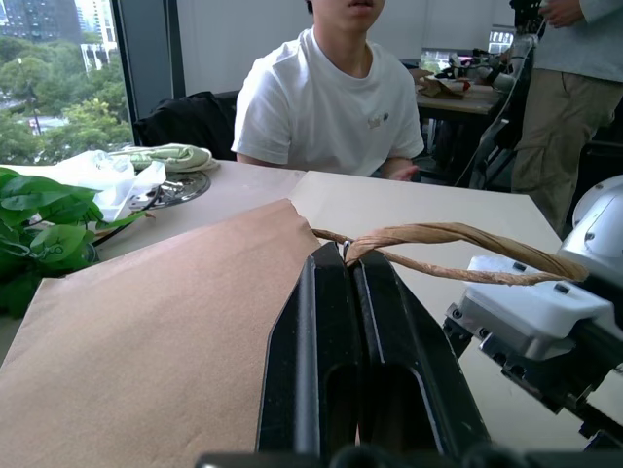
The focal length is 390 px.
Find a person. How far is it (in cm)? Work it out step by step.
Location: (331, 97)
Opposite edges: (247, 75), (414, 92)
Span in the image = sqrt((414 - 247)^2 + (92 - 75)^2) = 168 px
Actual span: about 39.5 cm
Depth = focal length * actual span / span in the image = 390 * 39.5 / 168 = 91.7 cm
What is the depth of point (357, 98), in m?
0.865
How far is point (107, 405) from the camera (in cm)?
13.7
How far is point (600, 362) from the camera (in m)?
0.144
